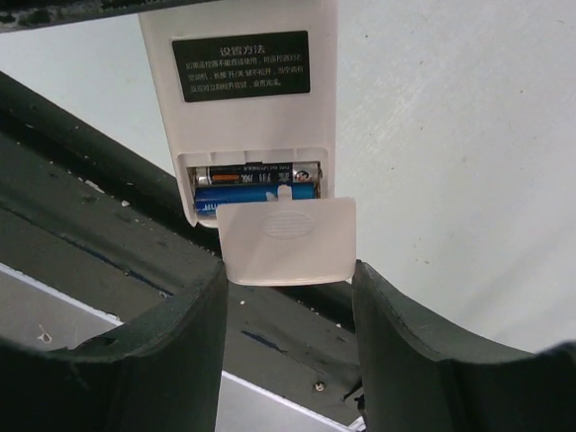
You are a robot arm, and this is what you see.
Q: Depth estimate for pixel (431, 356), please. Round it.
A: 6 centimeters
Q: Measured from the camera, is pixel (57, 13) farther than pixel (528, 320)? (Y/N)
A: N
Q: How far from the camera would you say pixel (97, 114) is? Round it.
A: 27 centimeters
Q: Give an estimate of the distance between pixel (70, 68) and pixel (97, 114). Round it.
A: 3 centimeters
